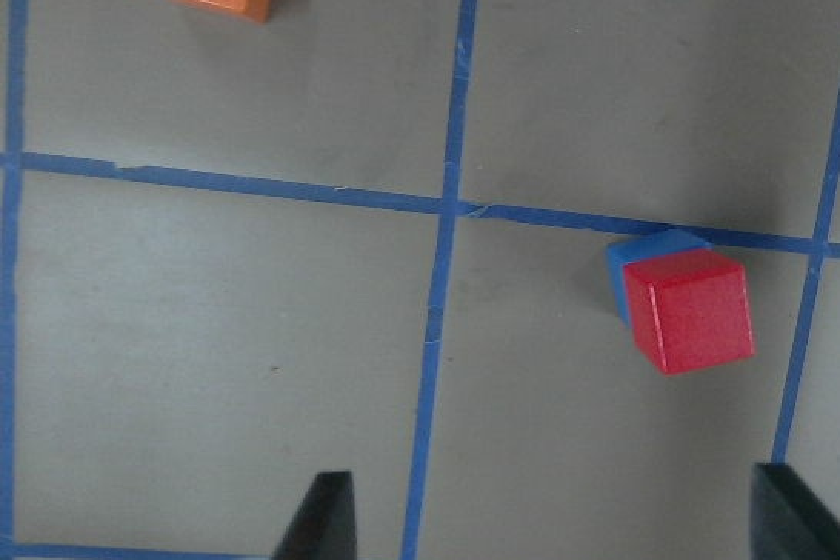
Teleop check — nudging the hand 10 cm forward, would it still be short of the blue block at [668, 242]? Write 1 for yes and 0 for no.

1

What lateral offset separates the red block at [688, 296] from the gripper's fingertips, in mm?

Right 82 mm.

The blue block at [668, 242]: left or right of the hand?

Right.

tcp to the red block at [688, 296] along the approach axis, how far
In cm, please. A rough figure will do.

Approx. 19 cm.

